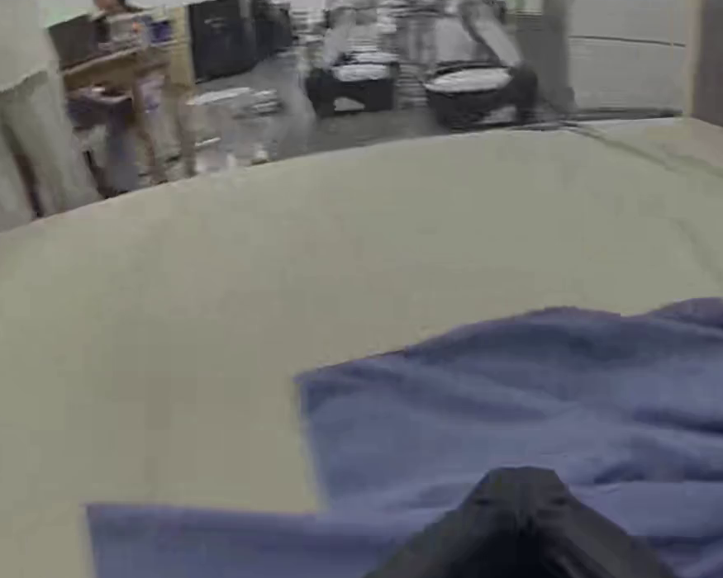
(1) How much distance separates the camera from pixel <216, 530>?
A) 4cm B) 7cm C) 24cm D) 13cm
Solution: C
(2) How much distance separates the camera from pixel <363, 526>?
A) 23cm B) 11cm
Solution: A
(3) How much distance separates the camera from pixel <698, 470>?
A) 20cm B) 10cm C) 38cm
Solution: A
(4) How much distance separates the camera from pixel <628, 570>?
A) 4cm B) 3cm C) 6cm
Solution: C
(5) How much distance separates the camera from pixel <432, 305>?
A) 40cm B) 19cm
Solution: A
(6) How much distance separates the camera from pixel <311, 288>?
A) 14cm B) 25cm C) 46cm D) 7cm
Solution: C
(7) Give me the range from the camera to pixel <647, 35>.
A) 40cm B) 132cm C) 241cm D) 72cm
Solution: C
